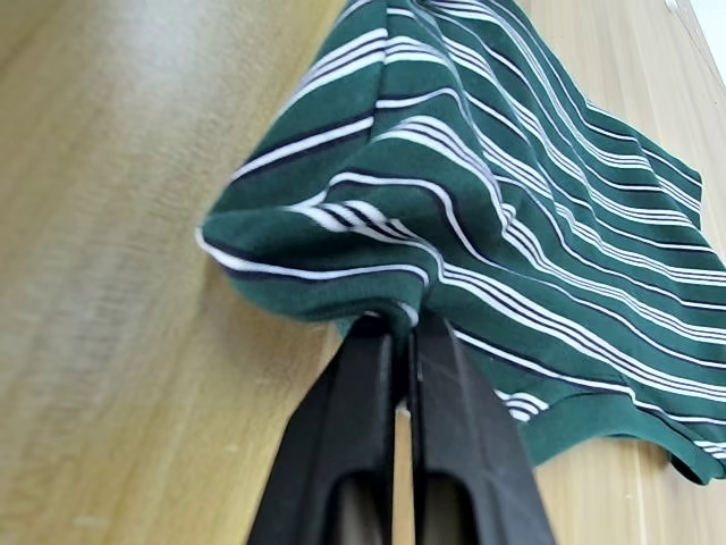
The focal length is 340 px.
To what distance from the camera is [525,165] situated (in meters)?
0.18

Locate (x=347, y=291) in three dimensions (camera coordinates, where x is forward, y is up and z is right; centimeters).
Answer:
(9.2, 0.0, -0.6)

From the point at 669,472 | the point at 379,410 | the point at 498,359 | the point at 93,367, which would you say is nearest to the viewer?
the point at 379,410

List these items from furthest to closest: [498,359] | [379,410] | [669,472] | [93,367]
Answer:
[669,472]
[498,359]
[93,367]
[379,410]

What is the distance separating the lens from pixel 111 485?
0.08m

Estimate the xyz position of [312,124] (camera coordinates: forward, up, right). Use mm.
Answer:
(115, 56, -19)

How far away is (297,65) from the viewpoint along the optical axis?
0.14 meters

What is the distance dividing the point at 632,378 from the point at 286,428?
18.7 centimetres

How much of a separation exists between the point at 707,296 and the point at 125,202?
0.33 metres

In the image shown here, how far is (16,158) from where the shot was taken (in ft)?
0.28

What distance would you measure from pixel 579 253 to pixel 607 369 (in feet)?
0.20

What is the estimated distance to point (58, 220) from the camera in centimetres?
8.9

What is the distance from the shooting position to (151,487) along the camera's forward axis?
86mm

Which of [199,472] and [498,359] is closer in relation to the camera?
[199,472]

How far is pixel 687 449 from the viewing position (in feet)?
0.61

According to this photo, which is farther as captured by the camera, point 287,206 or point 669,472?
point 669,472

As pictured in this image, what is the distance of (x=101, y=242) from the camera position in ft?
0.31

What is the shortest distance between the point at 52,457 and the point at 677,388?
0.27m

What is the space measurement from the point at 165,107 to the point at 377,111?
6.9cm

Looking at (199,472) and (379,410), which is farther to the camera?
(199,472)

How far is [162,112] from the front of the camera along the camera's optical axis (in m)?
0.11

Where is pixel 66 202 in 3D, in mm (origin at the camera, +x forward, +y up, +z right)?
(91, 24, -81)
